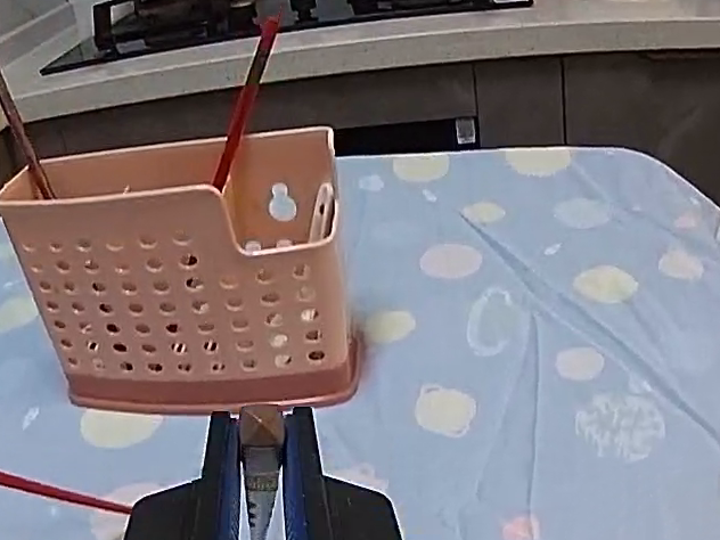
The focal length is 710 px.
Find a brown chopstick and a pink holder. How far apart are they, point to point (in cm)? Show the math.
Brown chopstick: at (16, 124), depth: about 41.6 cm
Pink holder: at (155, 310), depth: about 38.9 cm
Offset across the image: about 14.6 cm
Depth offset = 41.6 - 38.9 = 2.7 cm
Straight-line distance = sqrt(offset across the image^2 + depth offset^2) = sqrt(14.6^2 + 2.7^2) = 14.8 cm
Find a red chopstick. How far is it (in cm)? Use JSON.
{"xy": [269, 32], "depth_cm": 37.1}
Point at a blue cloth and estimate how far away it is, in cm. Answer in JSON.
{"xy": [586, 418], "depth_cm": 35.2}
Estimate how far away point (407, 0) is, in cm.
101.2
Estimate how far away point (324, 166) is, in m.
0.39
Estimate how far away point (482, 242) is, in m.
0.52
